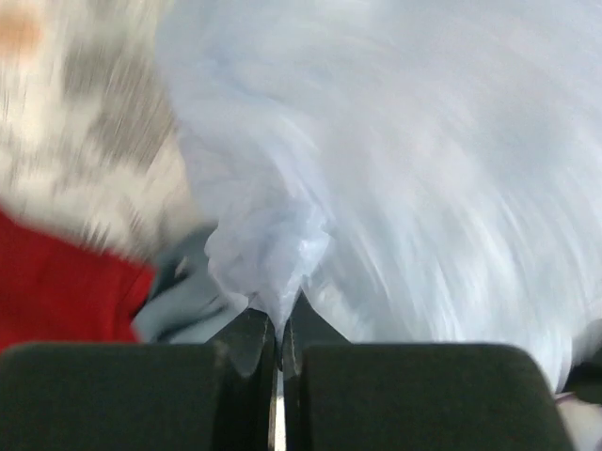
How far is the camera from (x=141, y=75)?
0.920ft

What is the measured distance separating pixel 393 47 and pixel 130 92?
0.18m

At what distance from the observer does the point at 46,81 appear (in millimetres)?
248

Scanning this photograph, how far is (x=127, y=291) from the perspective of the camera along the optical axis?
0.25 m

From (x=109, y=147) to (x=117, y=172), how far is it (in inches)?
0.66

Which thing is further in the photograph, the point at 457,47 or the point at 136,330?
the point at 136,330

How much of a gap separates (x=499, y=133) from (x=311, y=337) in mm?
163

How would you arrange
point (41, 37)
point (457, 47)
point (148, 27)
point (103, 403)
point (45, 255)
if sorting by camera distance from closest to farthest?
point (103, 403), point (457, 47), point (45, 255), point (41, 37), point (148, 27)

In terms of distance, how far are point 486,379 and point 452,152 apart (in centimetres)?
17.5

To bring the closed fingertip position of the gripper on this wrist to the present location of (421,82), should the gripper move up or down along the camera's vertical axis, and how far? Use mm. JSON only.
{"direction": "up", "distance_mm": 87}

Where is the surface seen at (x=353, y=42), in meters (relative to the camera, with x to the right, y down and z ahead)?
(0.024, -0.083, 0.185)

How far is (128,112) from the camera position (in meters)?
0.28

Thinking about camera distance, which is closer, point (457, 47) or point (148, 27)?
point (457, 47)

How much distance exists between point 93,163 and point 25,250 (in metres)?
0.07

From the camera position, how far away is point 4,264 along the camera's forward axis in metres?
0.21

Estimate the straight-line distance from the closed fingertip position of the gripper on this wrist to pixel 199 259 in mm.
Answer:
139

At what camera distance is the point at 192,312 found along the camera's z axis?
27.1 centimetres

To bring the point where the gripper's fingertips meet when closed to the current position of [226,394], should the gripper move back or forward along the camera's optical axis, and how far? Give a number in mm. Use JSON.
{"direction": "back", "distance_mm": 111}

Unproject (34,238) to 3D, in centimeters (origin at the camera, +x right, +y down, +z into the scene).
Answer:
(-15.3, 0.7, 22.5)

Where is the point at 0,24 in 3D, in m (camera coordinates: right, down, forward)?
(-0.181, -0.121, 0.236)

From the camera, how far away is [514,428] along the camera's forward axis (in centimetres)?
3.0

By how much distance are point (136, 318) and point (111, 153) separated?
11.2 cm

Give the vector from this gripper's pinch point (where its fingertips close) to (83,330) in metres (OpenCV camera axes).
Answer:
(-0.121, 0.041, 0.082)

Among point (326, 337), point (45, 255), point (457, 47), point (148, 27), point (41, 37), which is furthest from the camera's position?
point (148, 27)

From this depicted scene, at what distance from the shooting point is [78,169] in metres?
0.26

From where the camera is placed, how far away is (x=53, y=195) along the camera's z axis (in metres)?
0.25
